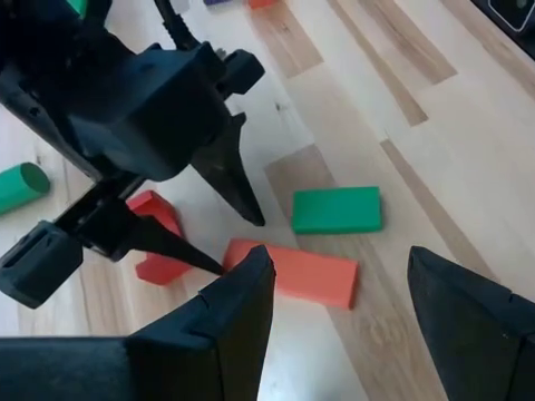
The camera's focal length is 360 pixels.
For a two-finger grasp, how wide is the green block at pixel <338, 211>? 3.2 cm
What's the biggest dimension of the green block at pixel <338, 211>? 5.9 cm
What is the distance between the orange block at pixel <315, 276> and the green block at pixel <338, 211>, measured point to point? 4.7 cm
